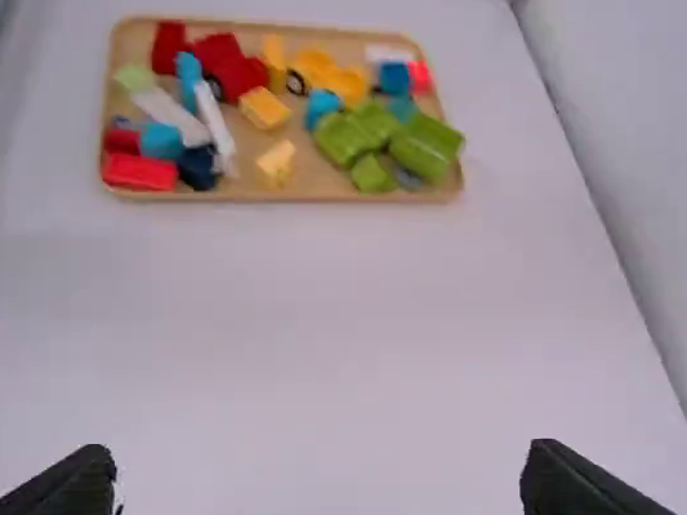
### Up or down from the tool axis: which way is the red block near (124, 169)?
Down.

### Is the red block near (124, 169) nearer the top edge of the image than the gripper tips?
Yep.

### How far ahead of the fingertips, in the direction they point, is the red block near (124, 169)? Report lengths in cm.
Approximately 40.3 cm.

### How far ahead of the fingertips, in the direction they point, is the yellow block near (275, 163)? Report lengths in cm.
Approximately 42.2 cm.

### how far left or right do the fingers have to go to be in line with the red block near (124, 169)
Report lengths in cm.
Left by 18.6 cm.

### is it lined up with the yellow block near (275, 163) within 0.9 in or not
Nope.

